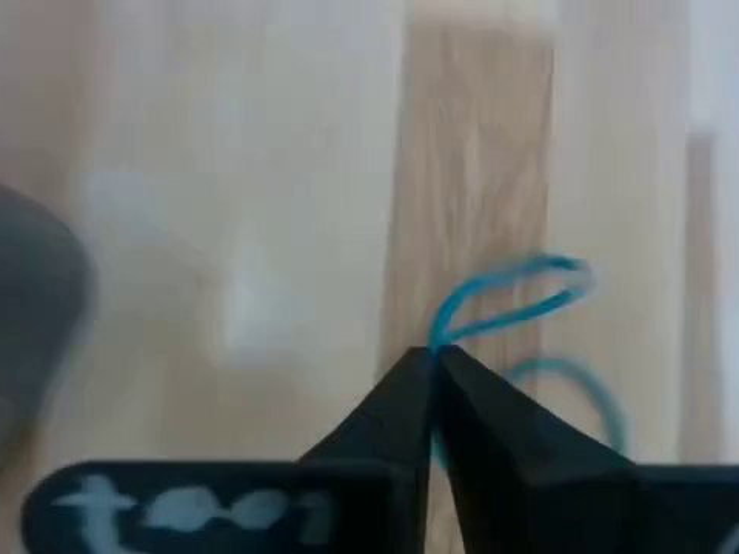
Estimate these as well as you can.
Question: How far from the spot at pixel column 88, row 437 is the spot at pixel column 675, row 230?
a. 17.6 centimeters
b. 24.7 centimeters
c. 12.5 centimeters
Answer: a. 17.6 centimeters

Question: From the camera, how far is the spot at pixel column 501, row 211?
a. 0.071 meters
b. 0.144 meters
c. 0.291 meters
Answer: b. 0.144 meters

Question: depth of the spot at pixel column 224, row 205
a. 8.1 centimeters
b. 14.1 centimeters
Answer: b. 14.1 centimeters

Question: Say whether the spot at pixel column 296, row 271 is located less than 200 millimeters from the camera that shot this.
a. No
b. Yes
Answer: b. Yes

